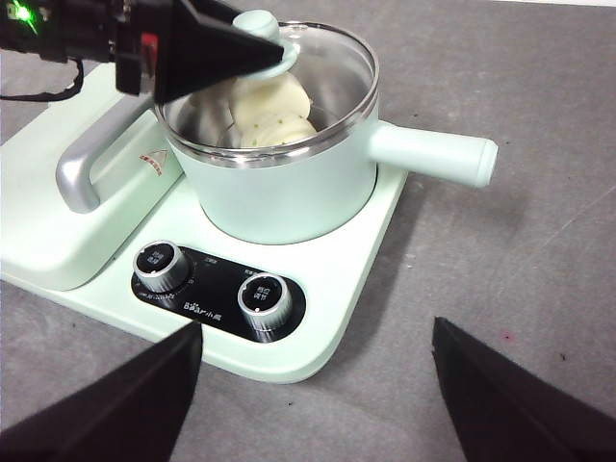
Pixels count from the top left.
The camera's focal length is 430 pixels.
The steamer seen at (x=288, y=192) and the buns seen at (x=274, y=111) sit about 3.3 inches from each other.
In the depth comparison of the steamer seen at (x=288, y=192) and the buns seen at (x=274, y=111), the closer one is the steamer.
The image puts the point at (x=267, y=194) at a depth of 11.2 inches.
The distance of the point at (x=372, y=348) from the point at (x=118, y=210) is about 8.6 inches.
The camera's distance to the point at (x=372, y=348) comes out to 12.7 inches.
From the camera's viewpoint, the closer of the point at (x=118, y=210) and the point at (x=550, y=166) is the point at (x=118, y=210).
